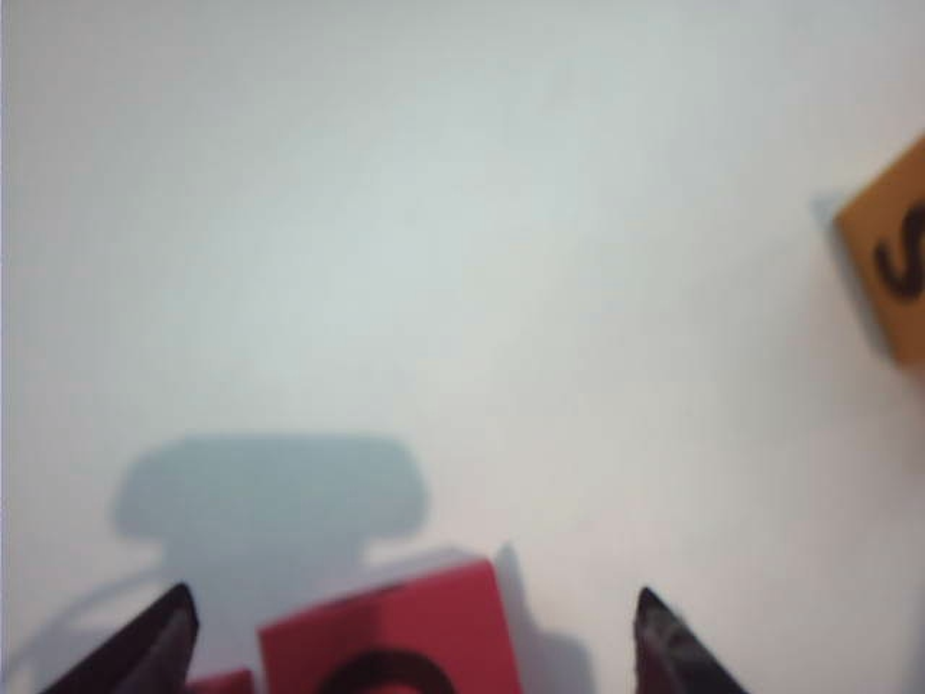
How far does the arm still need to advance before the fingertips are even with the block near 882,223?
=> About 11.6 cm
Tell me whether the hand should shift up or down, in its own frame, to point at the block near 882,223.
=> Up
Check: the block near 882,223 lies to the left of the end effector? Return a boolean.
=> False
